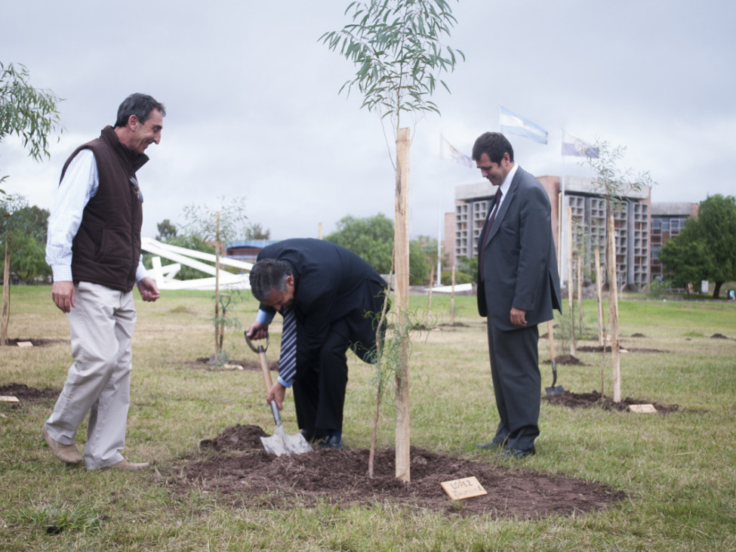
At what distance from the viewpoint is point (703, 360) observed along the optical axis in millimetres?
11229

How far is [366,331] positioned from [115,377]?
167cm

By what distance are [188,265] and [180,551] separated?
48.6 metres

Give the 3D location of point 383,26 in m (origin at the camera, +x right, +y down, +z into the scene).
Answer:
(0.08, -1.41, 3.60)

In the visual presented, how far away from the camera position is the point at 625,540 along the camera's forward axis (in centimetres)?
279

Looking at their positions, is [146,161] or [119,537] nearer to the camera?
[119,537]

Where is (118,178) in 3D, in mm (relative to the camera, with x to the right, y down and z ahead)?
(-1502, -585, 3841)

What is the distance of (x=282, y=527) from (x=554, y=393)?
4.96m

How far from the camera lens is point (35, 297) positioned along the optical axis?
2537 centimetres

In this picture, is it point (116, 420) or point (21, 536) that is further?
point (116, 420)

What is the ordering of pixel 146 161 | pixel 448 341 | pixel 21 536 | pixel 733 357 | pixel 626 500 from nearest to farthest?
pixel 21 536
pixel 626 500
pixel 146 161
pixel 733 357
pixel 448 341

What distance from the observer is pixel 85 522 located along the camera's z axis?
286cm

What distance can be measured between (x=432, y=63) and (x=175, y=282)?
1656 inches

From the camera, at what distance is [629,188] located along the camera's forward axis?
7037mm

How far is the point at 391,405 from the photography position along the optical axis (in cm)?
394

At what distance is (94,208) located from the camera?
12.3 feet

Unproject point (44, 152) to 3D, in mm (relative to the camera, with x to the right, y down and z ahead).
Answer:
(-3026, -1159, 5983)

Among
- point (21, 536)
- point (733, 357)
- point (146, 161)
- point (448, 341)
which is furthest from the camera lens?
point (448, 341)

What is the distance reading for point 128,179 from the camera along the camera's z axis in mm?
3974

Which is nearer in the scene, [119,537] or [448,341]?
[119,537]

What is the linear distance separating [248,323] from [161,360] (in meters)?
10.1

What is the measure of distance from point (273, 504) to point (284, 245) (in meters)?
1.85

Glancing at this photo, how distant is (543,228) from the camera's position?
4.49m
